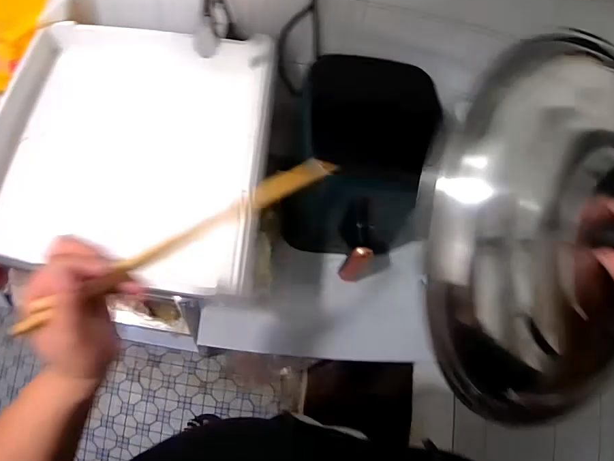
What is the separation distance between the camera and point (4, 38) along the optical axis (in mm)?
528

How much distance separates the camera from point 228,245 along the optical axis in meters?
0.453

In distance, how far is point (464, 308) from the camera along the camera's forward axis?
0.908 ft

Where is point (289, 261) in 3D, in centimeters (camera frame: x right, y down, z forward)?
(-3.0, 5.4, 72.4)

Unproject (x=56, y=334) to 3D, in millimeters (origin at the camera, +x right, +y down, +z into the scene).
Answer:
(-160, 74, 235)

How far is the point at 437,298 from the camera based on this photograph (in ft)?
0.867

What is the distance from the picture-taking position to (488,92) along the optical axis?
26.4 centimetres

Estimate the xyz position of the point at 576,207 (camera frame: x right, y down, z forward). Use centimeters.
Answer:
(19.0, -0.8, 25.2)

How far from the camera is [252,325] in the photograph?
0.681 metres

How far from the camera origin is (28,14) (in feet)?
1.621

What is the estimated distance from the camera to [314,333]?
0.713 m

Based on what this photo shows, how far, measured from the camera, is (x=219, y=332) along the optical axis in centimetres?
67.6
